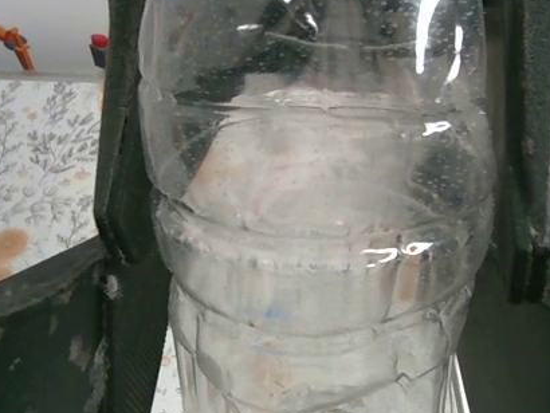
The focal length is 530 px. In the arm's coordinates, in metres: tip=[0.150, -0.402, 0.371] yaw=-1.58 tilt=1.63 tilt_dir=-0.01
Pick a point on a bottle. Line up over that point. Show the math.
Bottle: at (319, 148)
Going straight down, the gripper lands at: (305, 208)
Error right in the picture ≈ 0.001 m
Error up in the picture ≈ -0.039 m (as if seen from straight overhead; perspective puts the point's pixel above the landing spot)
Picture right, in the arm's axes = (cos(yaw), sin(yaw)) = (cos(-1.58), sin(-1.58)) = (-0.009, -1.000)
Picture up, in the arm's axes = (-sin(yaw), cos(yaw)) = (1.000, -0.009)
Move = error right × picture right + error up × picture up = 0.001 × (-0.009, -1.000) + (-0.039) × (1.000, -0.009) = (-0.039, -0.001) m
New position = tip + move = (0.150, -0.402) + (-0.039, -0.001) = (0.111, -0.403) m
Length of the move = √((-0.039)² + (-0.001)²) = 0.039 m
Lined up to begin with (within 0.02 m)? 0.039 ≥ 0.02, so no
